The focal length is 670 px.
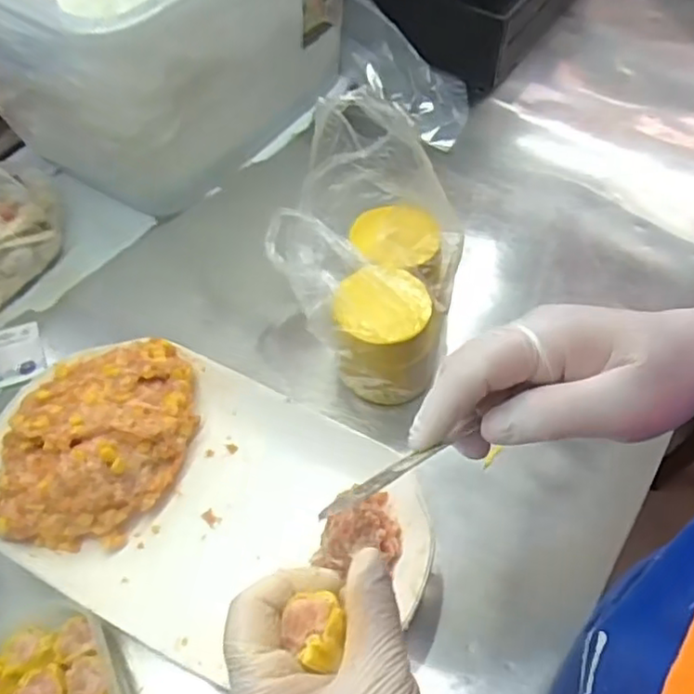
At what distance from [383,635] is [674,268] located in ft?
1.756

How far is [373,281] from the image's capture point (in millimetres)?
514

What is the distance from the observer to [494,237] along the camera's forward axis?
0.665 m

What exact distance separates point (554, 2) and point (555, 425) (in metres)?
0.809

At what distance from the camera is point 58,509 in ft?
1.499

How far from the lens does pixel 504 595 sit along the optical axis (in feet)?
1.502

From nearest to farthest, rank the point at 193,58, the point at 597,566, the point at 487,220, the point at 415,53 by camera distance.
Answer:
the point at 597,566 → the point at 193,58 → the point at 487,220 → the point at 415,53

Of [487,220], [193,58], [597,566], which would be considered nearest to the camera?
[597,566]

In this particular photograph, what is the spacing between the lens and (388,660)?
23.4 cm

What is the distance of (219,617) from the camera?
0.433 meters

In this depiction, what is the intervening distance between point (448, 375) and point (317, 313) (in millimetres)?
249

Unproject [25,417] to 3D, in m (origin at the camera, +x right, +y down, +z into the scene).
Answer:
(-0.227, 0.052, 0.491)

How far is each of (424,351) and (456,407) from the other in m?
0.261

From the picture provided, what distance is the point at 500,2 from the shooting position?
0.738 meters

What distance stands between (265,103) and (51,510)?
0.451 metres

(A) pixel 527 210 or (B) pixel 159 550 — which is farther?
(A) pixel 527 210

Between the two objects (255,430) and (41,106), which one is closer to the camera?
(255,430)

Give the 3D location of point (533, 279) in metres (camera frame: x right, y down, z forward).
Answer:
(0.180, -0.063, 0.633)

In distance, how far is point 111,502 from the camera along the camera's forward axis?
46.5cm

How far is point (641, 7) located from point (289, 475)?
2.844ft

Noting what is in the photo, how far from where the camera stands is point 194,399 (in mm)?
531

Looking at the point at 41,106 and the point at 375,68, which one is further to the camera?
the point at 375,68

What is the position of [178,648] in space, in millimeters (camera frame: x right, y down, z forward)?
(-105, 192, 416)
